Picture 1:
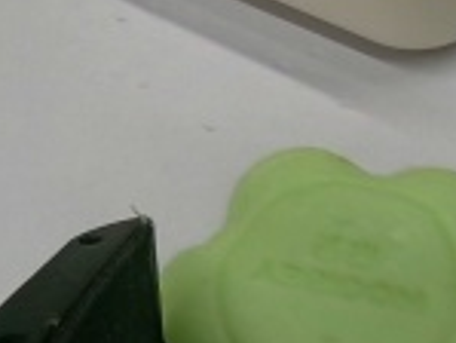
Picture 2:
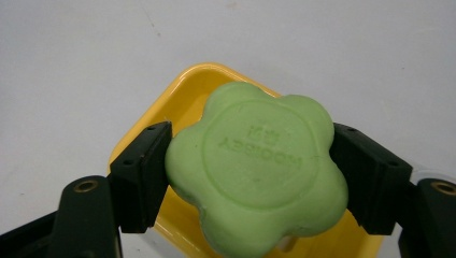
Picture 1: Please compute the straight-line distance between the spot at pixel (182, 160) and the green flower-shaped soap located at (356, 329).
8.4 cm
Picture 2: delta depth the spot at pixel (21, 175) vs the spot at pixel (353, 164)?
Just about 8.4 cm.
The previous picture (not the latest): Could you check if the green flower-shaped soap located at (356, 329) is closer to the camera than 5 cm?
No.
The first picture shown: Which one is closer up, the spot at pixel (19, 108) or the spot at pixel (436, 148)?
The spot at pixel (436, 148).
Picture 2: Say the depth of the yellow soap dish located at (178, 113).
Depth: 14.9 cm.
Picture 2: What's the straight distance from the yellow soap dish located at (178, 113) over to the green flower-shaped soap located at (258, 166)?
Just about 9.2 cm.
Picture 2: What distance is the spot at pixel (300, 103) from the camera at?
8.2 cm.
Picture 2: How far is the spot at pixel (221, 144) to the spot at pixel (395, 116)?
Roughly 14.8 cm in a straight line.
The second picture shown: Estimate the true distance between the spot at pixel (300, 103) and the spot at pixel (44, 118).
About 19.2 cm.
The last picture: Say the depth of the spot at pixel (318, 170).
That's 6.9 cm.
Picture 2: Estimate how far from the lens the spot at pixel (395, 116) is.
Looks like 16.1 cm.
